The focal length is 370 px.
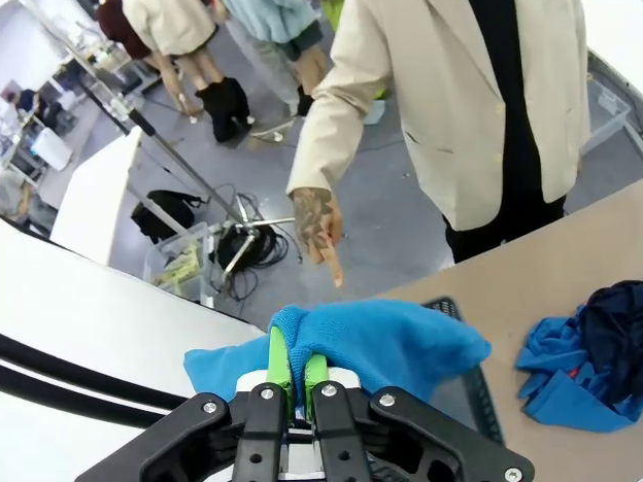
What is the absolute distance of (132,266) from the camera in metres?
2.554

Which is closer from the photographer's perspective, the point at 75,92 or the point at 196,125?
the point at 196,125

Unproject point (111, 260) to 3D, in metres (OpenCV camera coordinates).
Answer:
(-1.707, 0.151, 2.720)

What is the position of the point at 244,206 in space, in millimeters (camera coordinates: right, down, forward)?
(-494, -223, 2372)

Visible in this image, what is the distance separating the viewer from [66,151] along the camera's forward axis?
173.68 inches

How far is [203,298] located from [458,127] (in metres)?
1.700

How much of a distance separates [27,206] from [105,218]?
2.576 metres

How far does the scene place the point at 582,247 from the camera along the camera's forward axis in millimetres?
665

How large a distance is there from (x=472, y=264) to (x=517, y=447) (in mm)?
392

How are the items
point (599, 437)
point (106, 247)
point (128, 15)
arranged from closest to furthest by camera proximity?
1. point (599, 437)
2. point (106, 247)
3. point (128, 15)

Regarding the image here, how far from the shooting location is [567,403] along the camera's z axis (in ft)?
1.649

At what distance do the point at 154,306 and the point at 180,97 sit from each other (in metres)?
2.459

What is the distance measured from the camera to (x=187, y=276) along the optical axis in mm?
2060

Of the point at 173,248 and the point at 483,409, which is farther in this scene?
the point at 173,248

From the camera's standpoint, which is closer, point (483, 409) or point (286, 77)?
point (483, 409)

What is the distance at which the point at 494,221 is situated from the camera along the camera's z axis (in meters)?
0.889

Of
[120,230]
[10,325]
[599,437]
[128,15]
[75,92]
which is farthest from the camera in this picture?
[75,92]

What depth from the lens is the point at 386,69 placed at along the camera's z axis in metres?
0.589

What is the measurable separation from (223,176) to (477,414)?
7.848ft

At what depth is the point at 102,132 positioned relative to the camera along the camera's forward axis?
14.400ft

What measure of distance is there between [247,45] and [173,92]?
3.903 ft

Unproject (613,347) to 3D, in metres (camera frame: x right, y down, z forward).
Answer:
(0.453, 0.163, 0.436)

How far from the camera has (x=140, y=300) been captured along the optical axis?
1194 mm
